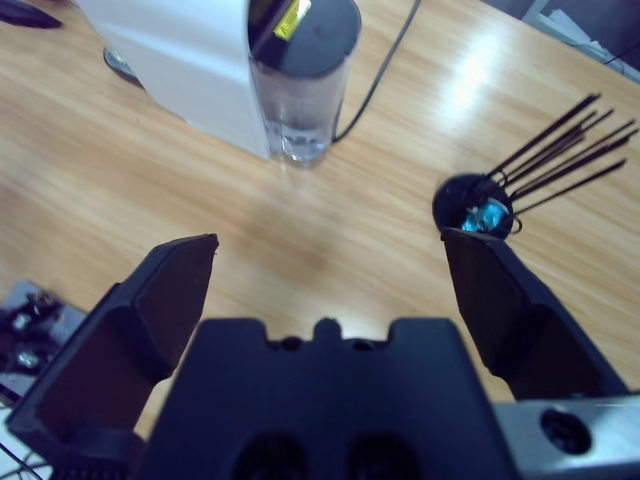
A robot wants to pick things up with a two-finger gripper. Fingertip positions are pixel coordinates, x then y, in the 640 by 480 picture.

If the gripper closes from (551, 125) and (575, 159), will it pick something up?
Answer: Yes

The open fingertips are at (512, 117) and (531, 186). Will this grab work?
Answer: No

